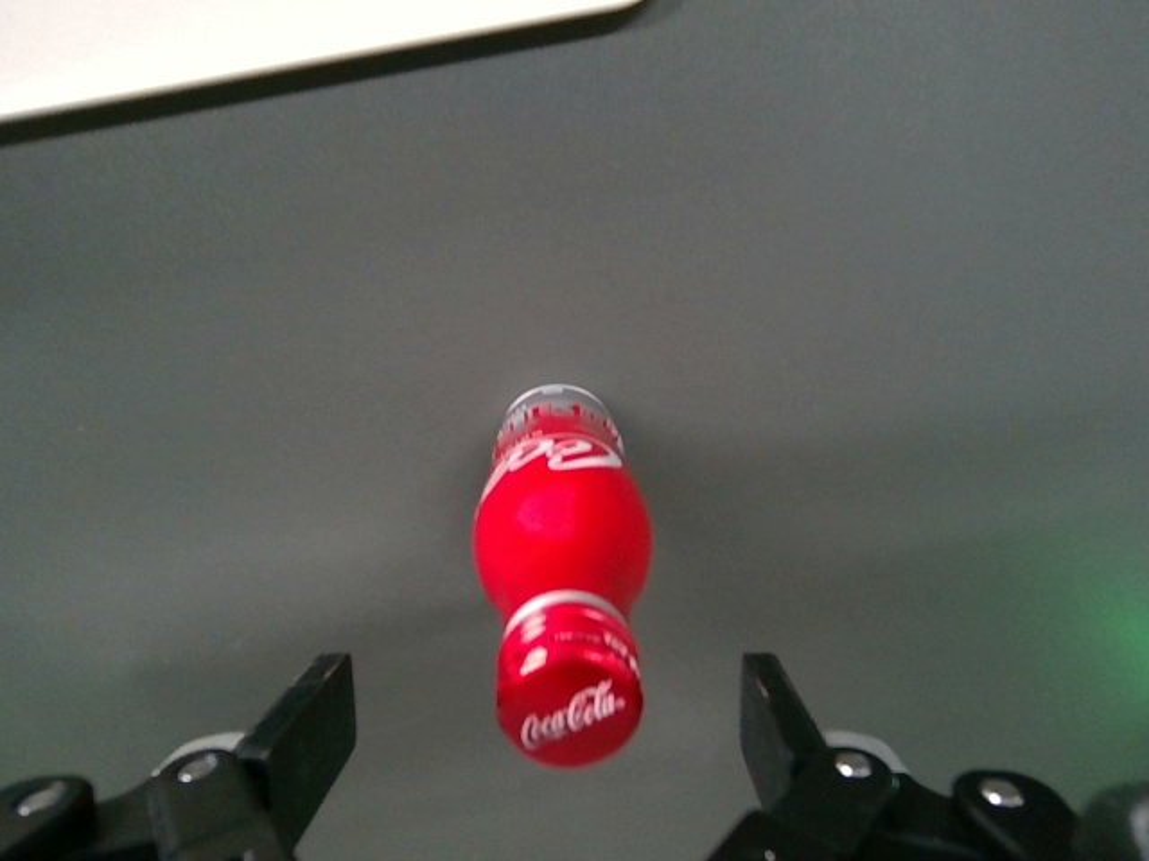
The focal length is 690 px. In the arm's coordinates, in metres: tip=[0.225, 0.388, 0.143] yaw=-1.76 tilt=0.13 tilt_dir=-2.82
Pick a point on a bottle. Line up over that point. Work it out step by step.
Bottle: at (562, 567)
Spot straight below the gripper: (539, 668)
Error right in the picture ≈ 0.007 m
Error up in the picture ≈ 0.013 m
Picture right, in the arm's axes = (cos(yaw), sin(yaw)) = (cos(-1.76), sin(-1.76)) = (-0.188, -0.982)
Picture up, in the arm's axes = (-sin(yaw), cos(yaw)) = (0.982, -0.188)
Move = error right × picture right + error up × picture up = 0.007 × (-0.188, -0.982) + 0.013 × (0.982, -0.188) = (0.011, -0.009) m
New position = tip + move = (0.225, 0.388) + (0.011, -0.009) = (0.236, 0.379) m
Length of the move = √(0.011² + (-0.009)²) = 0.014 m
Already lined up (within 0.02 m)? 0.014 < 0.02, so yes
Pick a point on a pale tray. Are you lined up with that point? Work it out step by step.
Pale tray: at (270, 45)
Spot straight below the gripper: (539, 668)
Error right in the picture ≈ -0.095 m
Error up in the picture ≈ 0.169 m
Picture right, in the arm's axes = (cos(yaw), sin(yaw)) = (cos(-1.76), sin(-1.76)) = (-0.188, -0.982)
Picture up, in the arm's axes = (-sin(yaw), cos(yaw)) = (0.982, -0.188)
Move = error right × picture right + error up × picture up = -0.095 × (-0.188, -0.982) + 0.169 × (0.982, -0.188) = (0.184, 0.062) m
New position = tip + move = (0.225, 0.388) + (0.184, 0.062) = (0.409, 0.450) m
Length of the move = √(0.184² + 0.062²) = 0.194 m
Lined up (within 0.02 m)? 0.194 ≥ 0.02, so no
